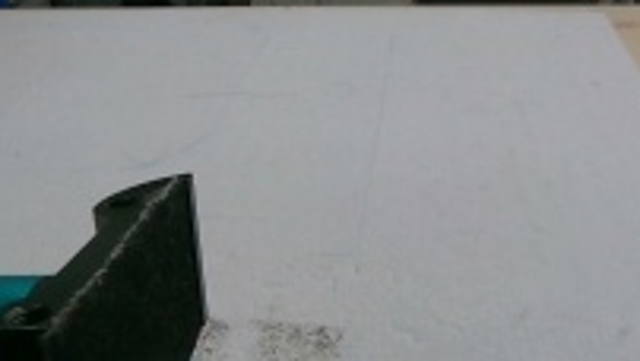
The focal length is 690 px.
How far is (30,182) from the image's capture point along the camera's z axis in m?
0.28

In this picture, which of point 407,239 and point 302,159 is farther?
point 302,159

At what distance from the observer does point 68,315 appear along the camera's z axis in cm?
6.9

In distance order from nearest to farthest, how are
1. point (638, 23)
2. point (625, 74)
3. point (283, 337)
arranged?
1. point (283, 337)
2. point (625, 74)
3. point (638, 23)

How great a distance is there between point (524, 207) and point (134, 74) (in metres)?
0.22

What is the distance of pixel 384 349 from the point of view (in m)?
0.18

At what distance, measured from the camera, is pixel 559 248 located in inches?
8.38

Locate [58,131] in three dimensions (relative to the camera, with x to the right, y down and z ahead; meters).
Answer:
(-0.113, -0.021, 0.314)

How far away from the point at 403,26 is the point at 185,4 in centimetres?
151.3

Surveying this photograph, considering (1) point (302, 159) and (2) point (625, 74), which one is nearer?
(1) point (302, 159)

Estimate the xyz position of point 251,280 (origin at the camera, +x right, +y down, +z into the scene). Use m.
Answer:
(-0.020, 0.030, 0.213)

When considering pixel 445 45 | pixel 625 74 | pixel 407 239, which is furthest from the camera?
pixel 445 45

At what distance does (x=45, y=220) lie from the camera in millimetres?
252

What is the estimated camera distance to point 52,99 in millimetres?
345

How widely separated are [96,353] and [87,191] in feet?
0.67

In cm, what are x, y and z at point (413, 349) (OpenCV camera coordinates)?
(2.5, 4.5, 18.2)

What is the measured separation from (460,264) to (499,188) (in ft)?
0.15

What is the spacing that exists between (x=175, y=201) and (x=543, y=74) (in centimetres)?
27.5

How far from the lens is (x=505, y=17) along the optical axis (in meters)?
0.41

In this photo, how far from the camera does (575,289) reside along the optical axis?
0.20m

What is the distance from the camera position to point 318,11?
43.9 centimetres

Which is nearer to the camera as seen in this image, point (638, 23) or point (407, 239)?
point (407, 239)

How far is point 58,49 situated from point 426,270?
29.0 cm
